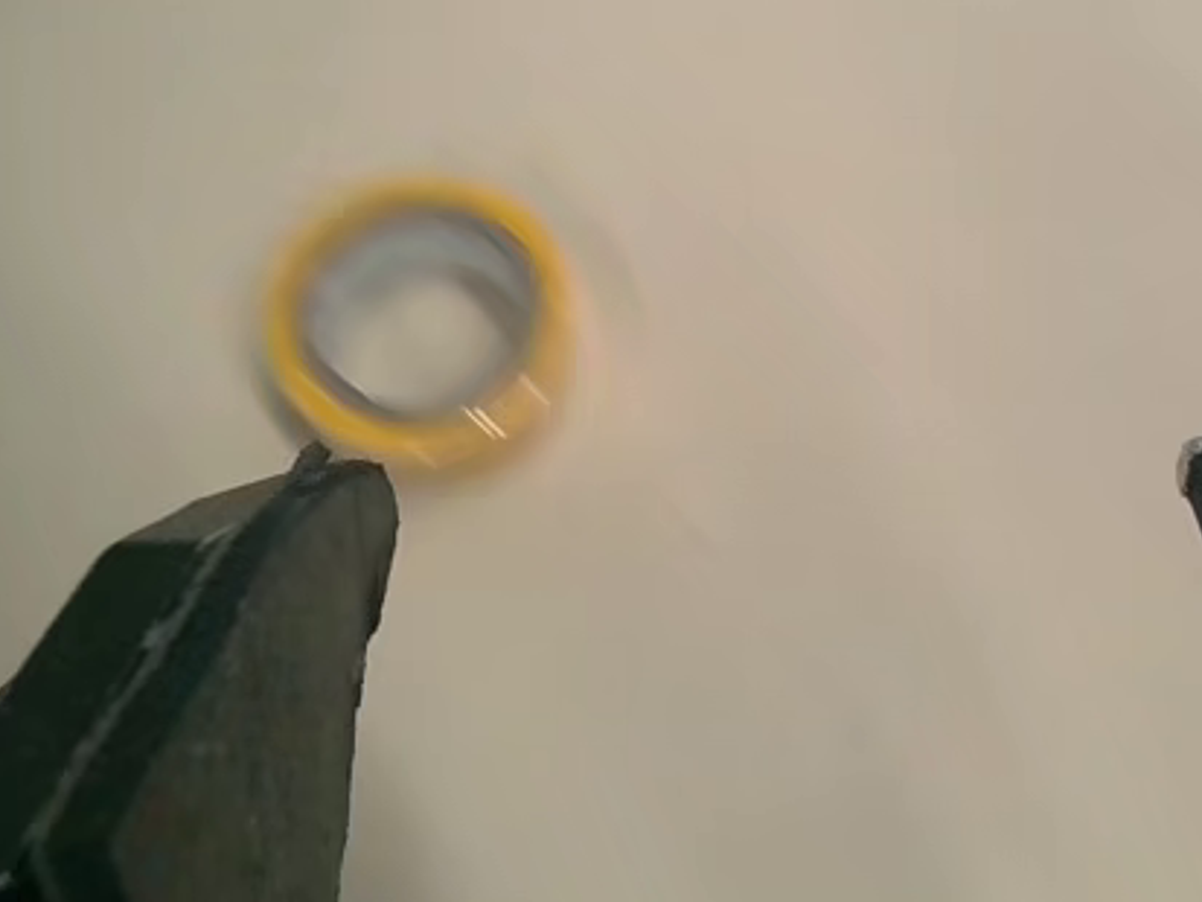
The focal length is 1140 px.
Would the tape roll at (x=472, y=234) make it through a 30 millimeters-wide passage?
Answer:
No.
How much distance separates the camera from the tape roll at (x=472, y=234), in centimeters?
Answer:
18.7 centimeters.
